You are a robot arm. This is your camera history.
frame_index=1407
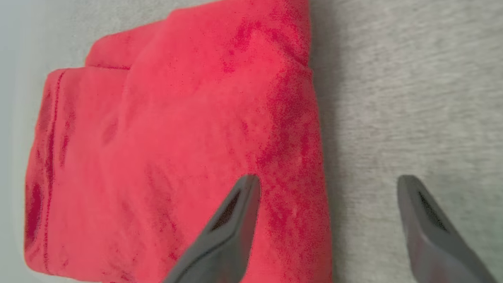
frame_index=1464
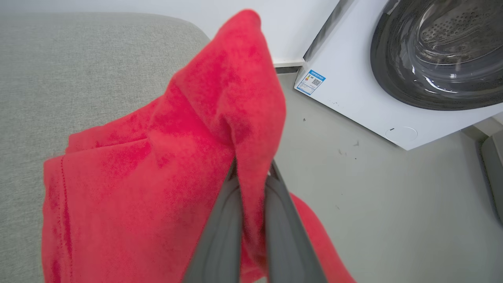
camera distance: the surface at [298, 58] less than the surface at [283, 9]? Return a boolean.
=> False
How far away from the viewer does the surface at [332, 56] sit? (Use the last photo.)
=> Approximately 60.4 centimetres.
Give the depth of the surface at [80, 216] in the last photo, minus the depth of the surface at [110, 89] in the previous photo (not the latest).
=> -7.1 centimetres.
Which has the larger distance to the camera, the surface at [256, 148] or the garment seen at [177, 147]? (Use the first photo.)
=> The garment seen at [177, 147].
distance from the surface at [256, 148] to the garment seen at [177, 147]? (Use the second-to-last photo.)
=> Approximately 4.1 centimetres.
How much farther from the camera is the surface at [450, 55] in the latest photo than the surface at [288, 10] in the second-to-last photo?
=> 37.1 centimetres.
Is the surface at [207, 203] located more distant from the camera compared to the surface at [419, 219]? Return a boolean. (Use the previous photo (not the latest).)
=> True
